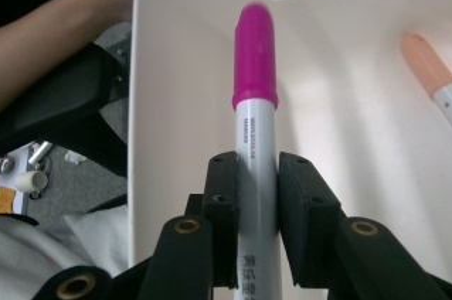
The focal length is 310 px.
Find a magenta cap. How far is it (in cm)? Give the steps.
Location: (254, 33)
Endpoints: (235, 55), (274, 55)
Size in pixels = 274 − 235 = 39 px
Real size ≈ 1.6 cm
Depth = focal length × real size ÷ size in pixels = 310 × 1.6 ÷ 39 = 12.7 cm
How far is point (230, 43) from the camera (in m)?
0.200
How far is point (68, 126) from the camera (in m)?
0.386
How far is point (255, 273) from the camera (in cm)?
8.6
